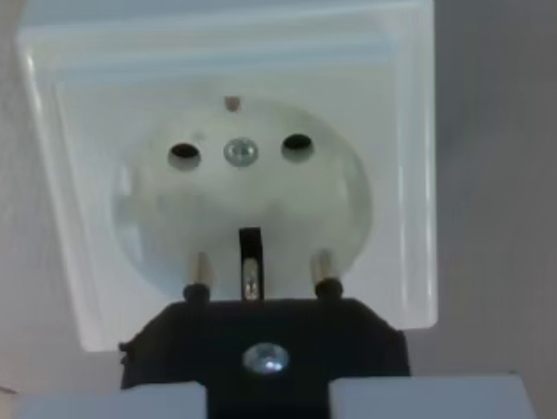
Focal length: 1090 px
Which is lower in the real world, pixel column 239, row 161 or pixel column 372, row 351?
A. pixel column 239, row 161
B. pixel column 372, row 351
A. pixel column 239, row 161

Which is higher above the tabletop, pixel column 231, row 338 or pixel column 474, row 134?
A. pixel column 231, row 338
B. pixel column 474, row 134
A. pixel column 231, row 338

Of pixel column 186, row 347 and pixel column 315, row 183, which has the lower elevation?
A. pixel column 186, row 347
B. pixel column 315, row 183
B. pixel column 315, row 183

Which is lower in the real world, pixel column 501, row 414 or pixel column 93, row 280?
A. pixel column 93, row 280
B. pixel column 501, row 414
A. pixel column 93, row 280

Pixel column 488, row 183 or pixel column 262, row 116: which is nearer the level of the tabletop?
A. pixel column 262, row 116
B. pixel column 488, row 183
B. pixel column 488, row 183

